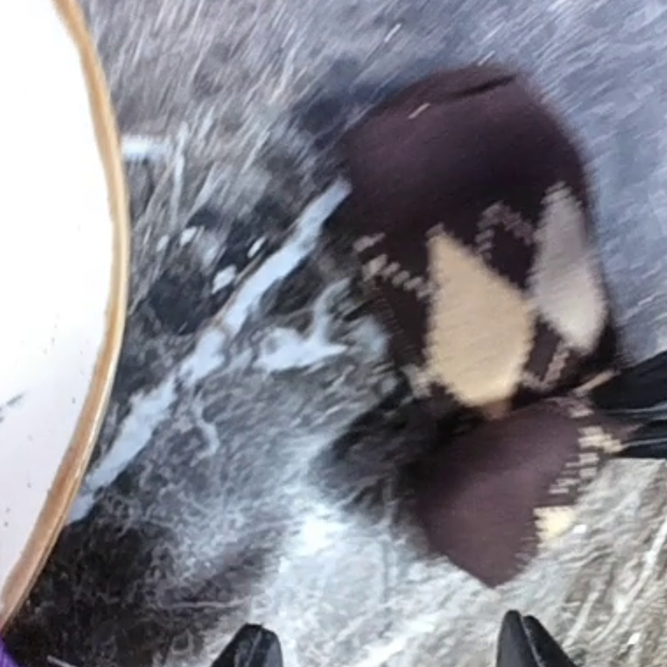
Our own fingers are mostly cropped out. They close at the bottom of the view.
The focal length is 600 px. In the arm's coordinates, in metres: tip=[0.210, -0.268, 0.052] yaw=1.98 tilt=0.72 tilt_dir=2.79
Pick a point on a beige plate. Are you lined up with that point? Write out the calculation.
Beige plate: pixel (6, 169)
Where the gripper would land if lowered straight down: (288, 574)
Error right in the picture: about -0.060 m
Error up in the picture: about 0.078 m
Picture right, in the arm's axes = (cos(yaw), sin(yaw)) = (cos(1.98), sin(1.98)) = (-0.398, 0.917)
Picture up, in the arm's axes = (-sin(yaw), cos(yaw)) = (-0.917, -0.398)
Move = error right * picture right + error up * picture up = -0.060 * (-0.398, 0.917) + 0.078 * (-0.917, -0.398) = (-0.048, -0.086) m
New position = tip + move = (0.210, -0.268) + (-0.048, -0.086) = (0.162, -0.354) m
Distance to move = sqrt((-0.048)^2 + (-0.086)^2) = 0.098 m
Lined up (within 0.02 m)? 0.098 >= 0.02, so no
